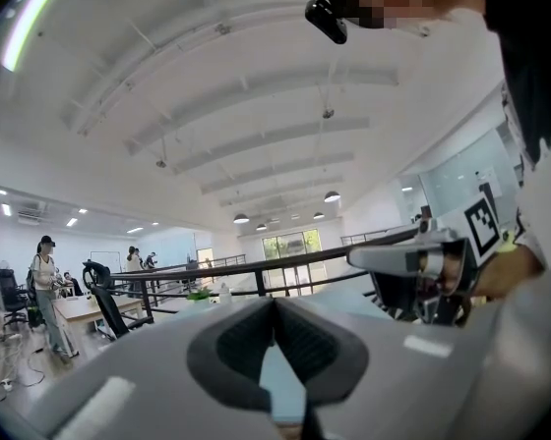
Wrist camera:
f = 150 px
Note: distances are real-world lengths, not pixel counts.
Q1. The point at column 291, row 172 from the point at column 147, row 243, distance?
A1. 746.2 cm

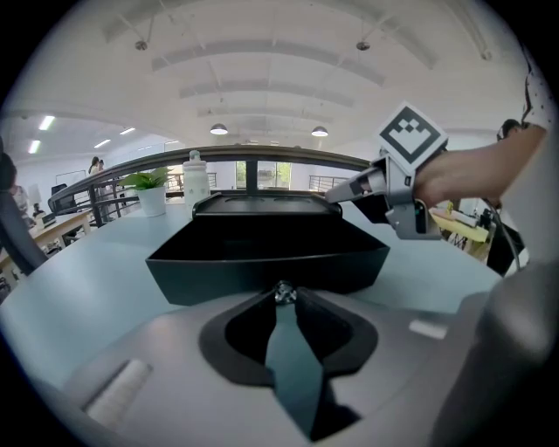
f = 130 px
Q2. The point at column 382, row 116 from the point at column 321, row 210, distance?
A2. 480.7 cm

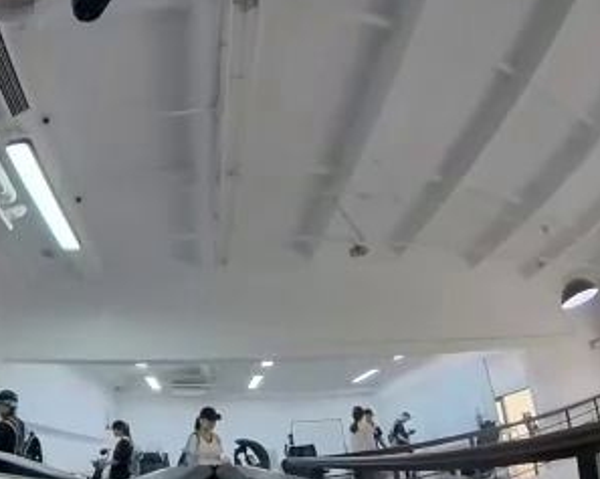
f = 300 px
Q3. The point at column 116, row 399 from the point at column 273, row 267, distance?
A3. 412.5 cm

